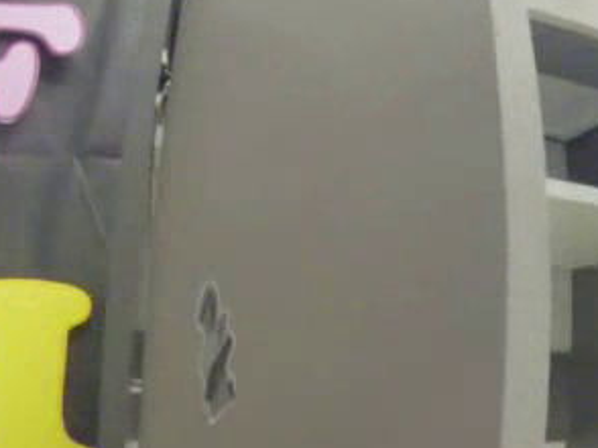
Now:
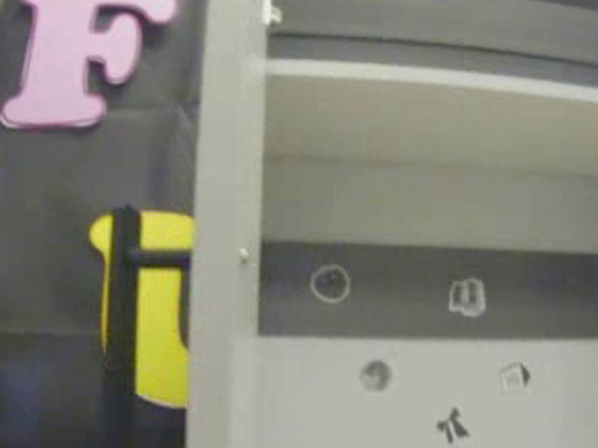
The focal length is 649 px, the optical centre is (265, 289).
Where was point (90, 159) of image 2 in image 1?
out of view
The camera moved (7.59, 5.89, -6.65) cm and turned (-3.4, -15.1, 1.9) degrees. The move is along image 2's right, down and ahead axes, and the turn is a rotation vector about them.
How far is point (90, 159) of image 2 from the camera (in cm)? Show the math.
Match in image 1: out of view, so can't triangulate
Depth by eye ≈ 79.8 cm
